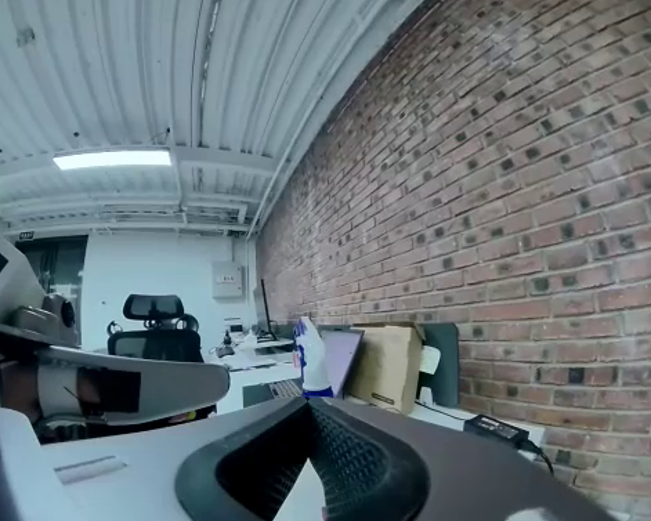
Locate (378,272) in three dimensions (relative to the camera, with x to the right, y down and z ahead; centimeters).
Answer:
(23.7, 5.4, 93.2)

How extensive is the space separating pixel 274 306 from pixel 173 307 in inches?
54.36

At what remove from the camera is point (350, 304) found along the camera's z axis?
1.091 meters

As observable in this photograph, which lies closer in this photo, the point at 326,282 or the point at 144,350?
the point at 144,350

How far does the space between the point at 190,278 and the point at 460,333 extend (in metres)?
3.438

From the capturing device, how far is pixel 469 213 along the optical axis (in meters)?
0.593

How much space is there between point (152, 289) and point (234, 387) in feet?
9.382

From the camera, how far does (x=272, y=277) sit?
243.2 centimetres

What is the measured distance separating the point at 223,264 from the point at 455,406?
3369 millimetres

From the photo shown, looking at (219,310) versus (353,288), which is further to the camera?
(219,310)

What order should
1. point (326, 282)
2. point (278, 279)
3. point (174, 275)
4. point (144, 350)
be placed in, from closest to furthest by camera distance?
1. point (144, 350)
2. point (326, 282)
3. point (278, 279)
4. point (174, 275)

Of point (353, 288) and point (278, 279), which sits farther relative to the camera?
point (278, 279)

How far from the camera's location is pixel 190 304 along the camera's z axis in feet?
9.103

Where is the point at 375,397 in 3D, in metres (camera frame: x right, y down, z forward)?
(0.153, 0.398, 0.530)

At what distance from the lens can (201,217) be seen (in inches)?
115.61

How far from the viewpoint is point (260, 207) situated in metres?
2.476

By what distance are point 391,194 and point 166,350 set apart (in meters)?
1.382

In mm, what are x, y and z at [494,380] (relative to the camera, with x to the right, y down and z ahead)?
(489, 323, 447)

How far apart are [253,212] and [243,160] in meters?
1.139

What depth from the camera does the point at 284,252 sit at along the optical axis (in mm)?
2126

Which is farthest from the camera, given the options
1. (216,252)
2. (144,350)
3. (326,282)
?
(216,252)

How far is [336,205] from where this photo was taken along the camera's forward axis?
4.222 feet

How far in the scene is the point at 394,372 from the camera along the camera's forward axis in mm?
511
